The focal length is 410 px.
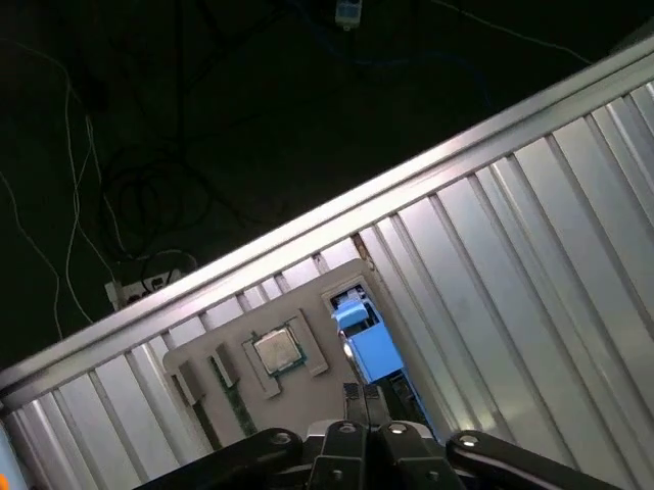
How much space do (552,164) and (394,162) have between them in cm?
85.9

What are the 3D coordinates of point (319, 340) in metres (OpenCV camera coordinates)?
(-0.007, 0.080, 0.358)

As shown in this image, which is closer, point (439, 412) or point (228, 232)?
point (439, 412)

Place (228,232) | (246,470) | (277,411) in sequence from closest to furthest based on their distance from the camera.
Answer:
(246,470) < (277,411) < (228,232)

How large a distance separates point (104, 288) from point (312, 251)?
106.3 cm

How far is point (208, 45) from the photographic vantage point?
120.1cm

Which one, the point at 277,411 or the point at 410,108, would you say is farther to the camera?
the point at 410,108

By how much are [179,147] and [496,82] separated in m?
0.974

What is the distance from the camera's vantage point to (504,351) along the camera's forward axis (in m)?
0.363

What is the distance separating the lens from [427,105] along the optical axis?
120.9 cm

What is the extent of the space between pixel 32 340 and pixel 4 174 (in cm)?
51.9

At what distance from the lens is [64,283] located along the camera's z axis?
47.51 inches

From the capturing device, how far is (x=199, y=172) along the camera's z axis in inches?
47.29

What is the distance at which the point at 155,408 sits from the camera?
371mm

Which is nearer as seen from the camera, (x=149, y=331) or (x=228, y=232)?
(x=149, y=331)

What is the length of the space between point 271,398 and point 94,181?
3.705ft

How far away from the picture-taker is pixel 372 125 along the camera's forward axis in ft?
3.954

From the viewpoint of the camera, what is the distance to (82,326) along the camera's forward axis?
1201mm

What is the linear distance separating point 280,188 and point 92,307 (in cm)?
66.8

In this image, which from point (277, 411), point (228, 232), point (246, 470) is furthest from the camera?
point (228, 232)

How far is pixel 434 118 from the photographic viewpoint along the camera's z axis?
1208 mm

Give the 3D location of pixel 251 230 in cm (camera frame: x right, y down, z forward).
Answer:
(-22.2, -6.0, 119.3)

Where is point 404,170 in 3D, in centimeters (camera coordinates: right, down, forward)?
(7.0, -7.3, 36.8)
